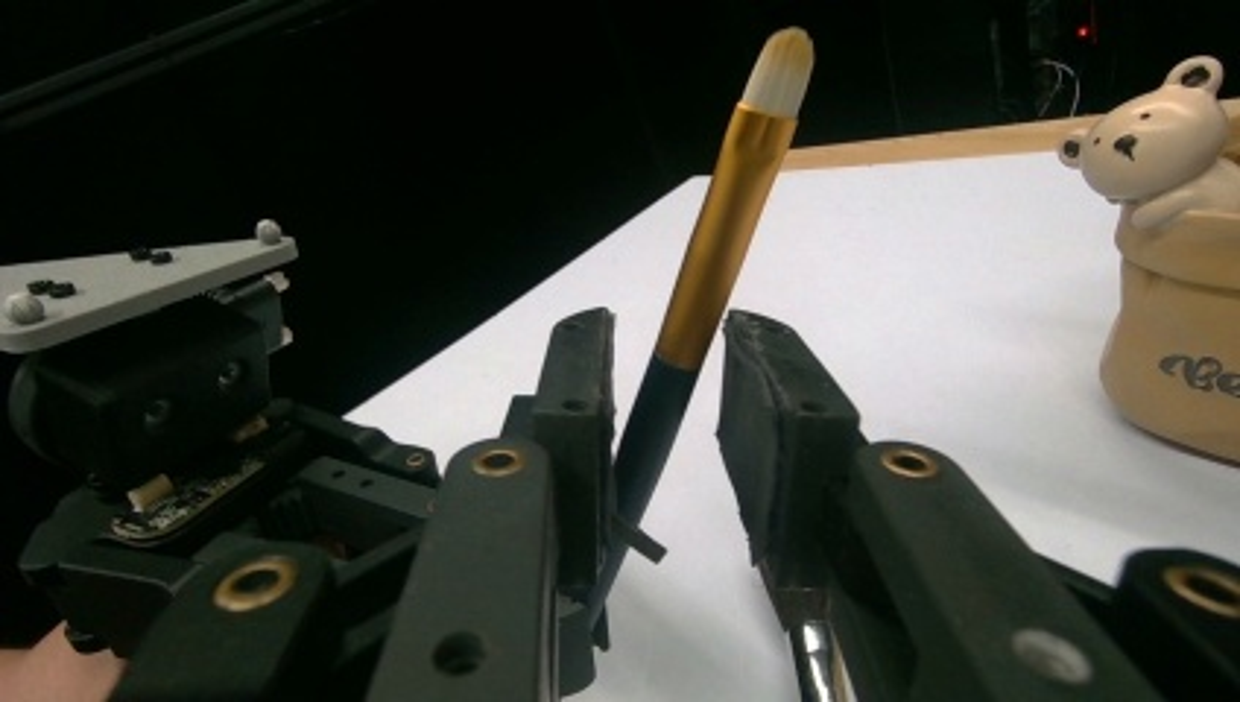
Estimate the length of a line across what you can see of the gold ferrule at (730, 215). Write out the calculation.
Real span ~ 3.5 cm
Endpoints: (679, 367), (765, 116)
Apparent span = sqrt((765 - 679)**2 + (367 - 116)**2) = 265 px
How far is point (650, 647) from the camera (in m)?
0.207
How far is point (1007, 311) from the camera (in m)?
0.270
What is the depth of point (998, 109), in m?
1.389
